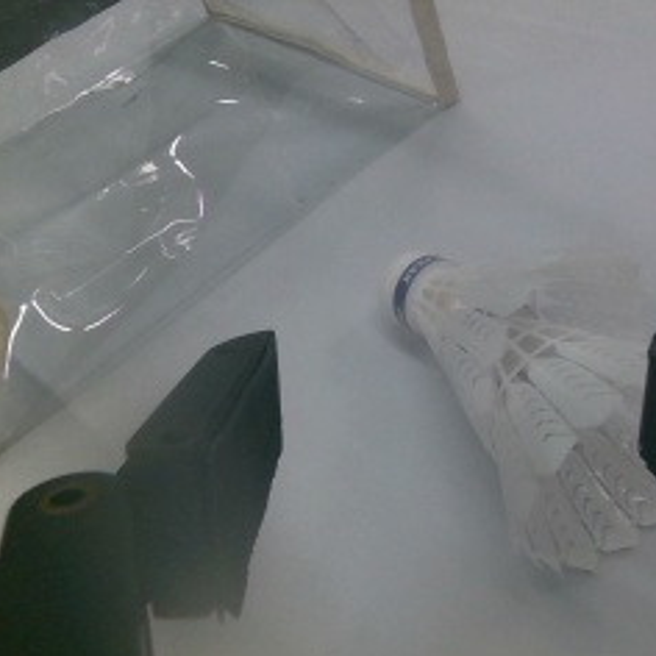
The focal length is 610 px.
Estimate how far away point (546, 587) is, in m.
0.15
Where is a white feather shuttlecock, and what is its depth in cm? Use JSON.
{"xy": [515, 387], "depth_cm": 13.8}
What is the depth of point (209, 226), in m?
0.26
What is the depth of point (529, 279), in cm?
16.6
